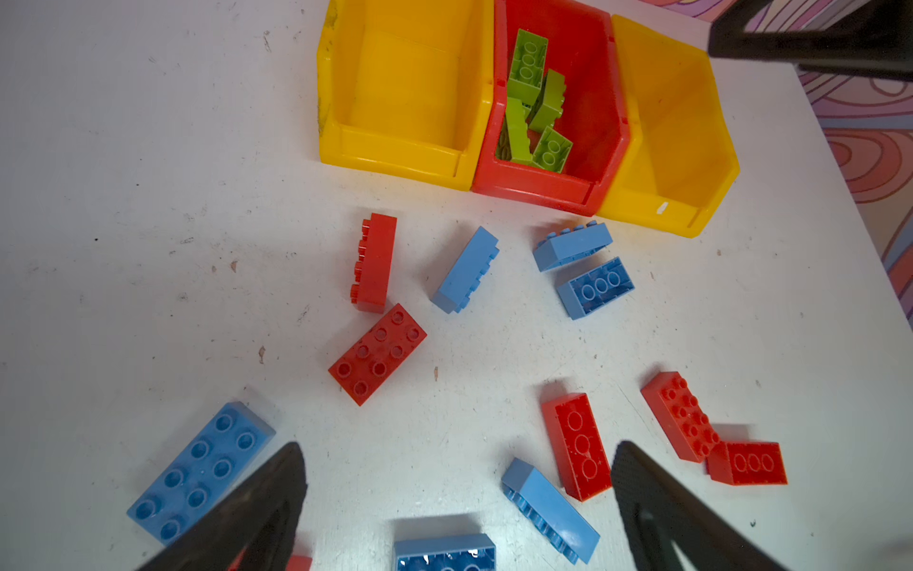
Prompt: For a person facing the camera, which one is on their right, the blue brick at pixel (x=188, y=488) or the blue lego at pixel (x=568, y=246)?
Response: the blue brick

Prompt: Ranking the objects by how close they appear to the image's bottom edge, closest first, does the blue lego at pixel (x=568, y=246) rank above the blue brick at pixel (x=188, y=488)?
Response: no

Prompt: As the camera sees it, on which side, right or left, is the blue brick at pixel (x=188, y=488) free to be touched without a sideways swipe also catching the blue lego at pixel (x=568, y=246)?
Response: left

